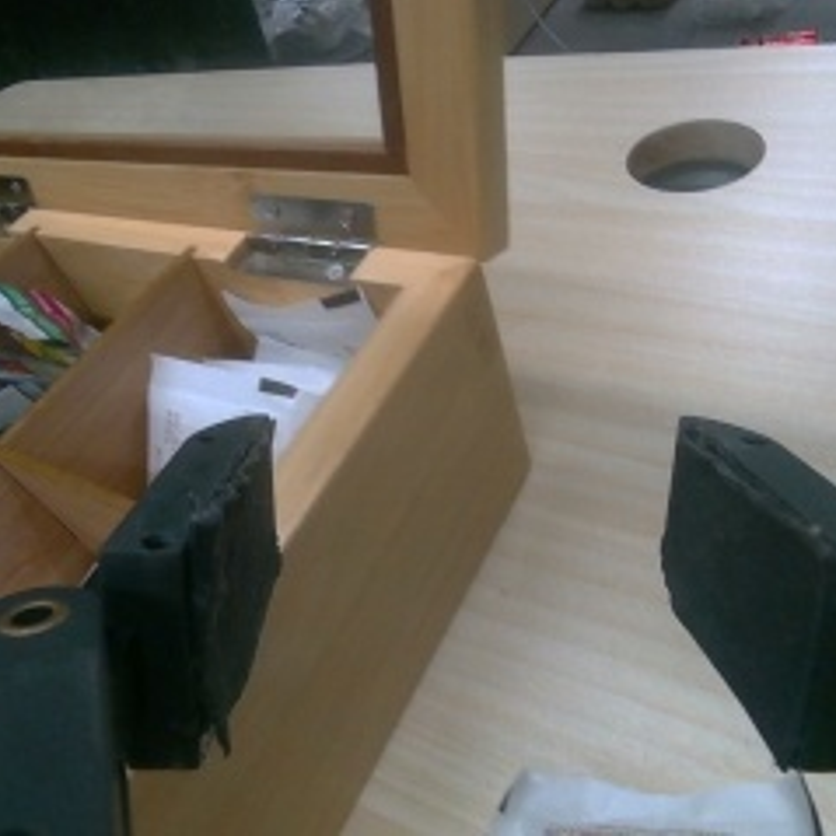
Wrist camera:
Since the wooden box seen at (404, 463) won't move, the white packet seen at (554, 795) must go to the left in the image to meet it.
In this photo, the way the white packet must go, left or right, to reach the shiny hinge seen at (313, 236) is left.
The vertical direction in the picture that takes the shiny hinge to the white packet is down.
